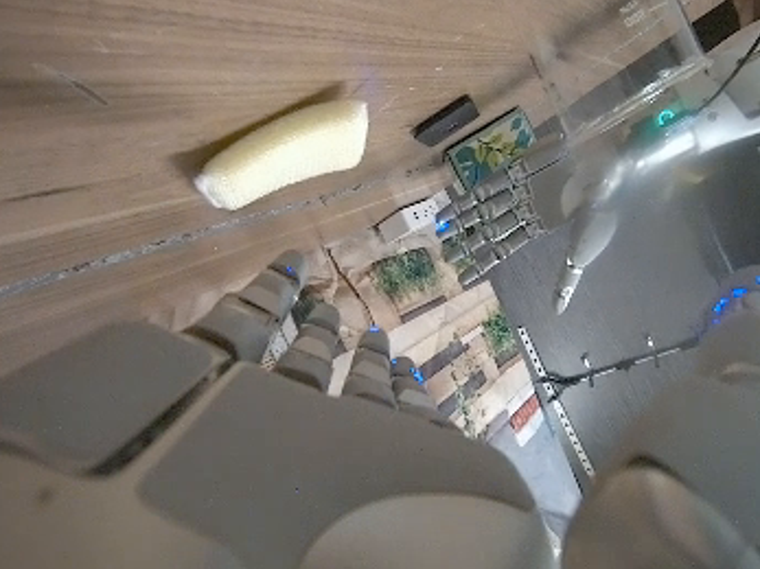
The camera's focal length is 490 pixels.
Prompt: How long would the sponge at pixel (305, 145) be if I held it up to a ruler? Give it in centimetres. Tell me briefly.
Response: Physically, the sponge at pixel (305, 145) is about 10.3 centimetres in length.

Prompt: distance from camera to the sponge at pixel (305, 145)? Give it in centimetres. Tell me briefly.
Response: The depth of the sponge at pixel (305, 145) is 28.3 centimetres.

